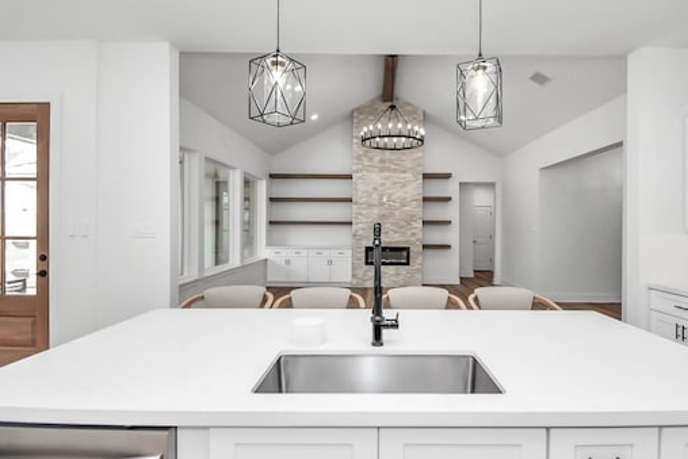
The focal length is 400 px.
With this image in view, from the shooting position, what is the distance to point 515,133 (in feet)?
21.2

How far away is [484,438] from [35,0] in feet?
11.6

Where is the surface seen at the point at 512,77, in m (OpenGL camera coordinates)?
(2.16, 1.94, -4.82)

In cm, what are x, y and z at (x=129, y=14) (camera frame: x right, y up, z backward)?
(-147, 149, -277)

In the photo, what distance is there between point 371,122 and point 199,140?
3.72 m

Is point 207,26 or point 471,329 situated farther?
point 207,26

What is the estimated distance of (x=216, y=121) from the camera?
5.10 meters

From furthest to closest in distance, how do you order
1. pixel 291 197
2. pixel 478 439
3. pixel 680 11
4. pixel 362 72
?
pixel 291 197 → pixel 362 72 → pixel 680 11 → pixel 478 439

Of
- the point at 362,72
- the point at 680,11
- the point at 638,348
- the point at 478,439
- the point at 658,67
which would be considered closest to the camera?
the point at 478,439

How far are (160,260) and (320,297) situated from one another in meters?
1.47

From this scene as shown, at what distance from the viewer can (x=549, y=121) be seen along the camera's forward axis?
5.52 metres

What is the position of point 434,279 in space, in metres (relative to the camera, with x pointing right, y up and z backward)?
(1.86, -1.01, -8.04)

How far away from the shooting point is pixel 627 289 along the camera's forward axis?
10.3 ft

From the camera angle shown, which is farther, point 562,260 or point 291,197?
point 291,197

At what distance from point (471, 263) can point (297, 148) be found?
15.8 ft

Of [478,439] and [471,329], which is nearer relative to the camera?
[478,439]

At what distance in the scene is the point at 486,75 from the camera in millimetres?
1763

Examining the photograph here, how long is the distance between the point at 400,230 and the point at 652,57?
16.3 feet

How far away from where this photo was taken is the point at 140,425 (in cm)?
106

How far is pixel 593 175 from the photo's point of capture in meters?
6.14

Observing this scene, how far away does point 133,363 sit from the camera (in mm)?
1369

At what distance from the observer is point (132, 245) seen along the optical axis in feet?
10.7

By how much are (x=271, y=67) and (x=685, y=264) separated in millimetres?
3379
